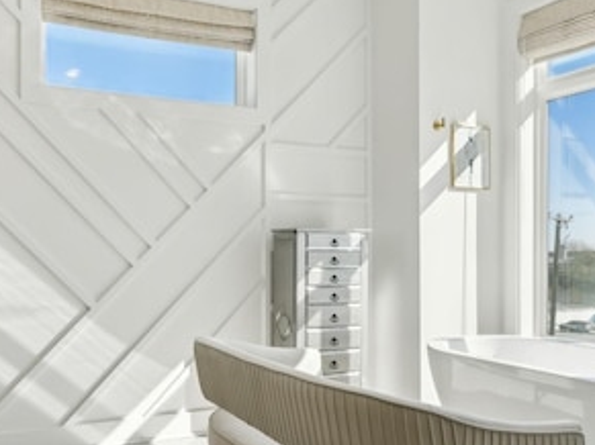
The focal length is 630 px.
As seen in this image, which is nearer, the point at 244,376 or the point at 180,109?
the point at 244,376

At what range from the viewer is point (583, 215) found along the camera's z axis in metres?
3.98

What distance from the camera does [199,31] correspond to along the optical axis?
3820 mm

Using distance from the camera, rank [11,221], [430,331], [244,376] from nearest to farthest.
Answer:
[244,376], [11,221], [430,331]

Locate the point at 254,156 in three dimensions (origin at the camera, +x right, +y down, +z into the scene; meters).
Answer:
(-0.28, -0.41, 3.93)

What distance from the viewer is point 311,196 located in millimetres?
4142

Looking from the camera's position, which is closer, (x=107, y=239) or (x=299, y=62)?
(x=107, y=239)

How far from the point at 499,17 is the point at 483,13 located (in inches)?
5.3

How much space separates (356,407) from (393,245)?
2.72 meters

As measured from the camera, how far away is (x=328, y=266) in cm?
377

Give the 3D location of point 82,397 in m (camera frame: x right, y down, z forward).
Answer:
(-1.18, 0.96, 3.30)

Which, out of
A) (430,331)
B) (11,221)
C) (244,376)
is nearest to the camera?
(244,376)

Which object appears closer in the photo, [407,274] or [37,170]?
[37,170]

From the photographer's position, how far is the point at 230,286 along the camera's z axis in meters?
3.80

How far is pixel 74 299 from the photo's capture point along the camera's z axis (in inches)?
130

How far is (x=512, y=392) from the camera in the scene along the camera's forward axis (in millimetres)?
2747

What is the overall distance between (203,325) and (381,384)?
130 centimetres

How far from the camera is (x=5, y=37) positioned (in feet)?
10.6

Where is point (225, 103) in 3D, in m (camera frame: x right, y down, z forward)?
(-0.46, -0.74, 3.95)

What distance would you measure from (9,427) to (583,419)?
8.87ft

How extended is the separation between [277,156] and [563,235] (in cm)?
186

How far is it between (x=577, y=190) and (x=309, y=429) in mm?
3011

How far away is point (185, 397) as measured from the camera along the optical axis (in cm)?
362
